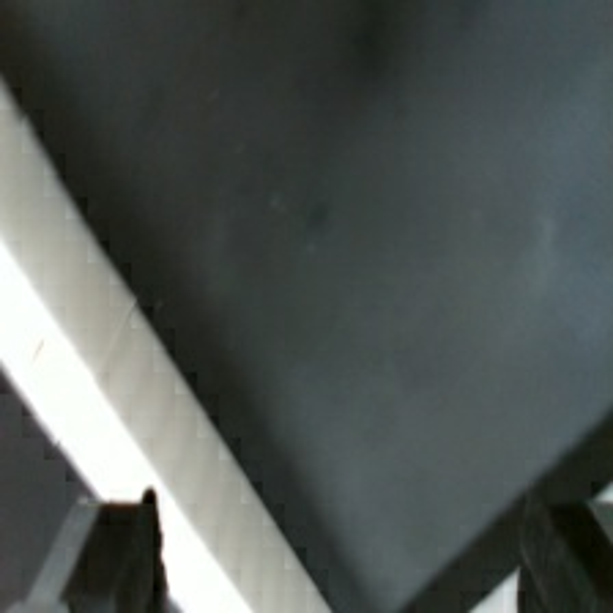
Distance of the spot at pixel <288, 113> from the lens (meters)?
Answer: 0.142 m
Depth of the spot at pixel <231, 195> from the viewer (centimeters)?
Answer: 15.1 cm
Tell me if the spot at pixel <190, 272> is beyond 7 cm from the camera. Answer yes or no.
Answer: yes
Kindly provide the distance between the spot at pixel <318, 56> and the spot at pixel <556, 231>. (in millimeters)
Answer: 86 mm
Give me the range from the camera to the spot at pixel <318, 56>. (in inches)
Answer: 5.4 in
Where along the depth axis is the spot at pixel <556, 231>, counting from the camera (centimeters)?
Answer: 14.6 cm
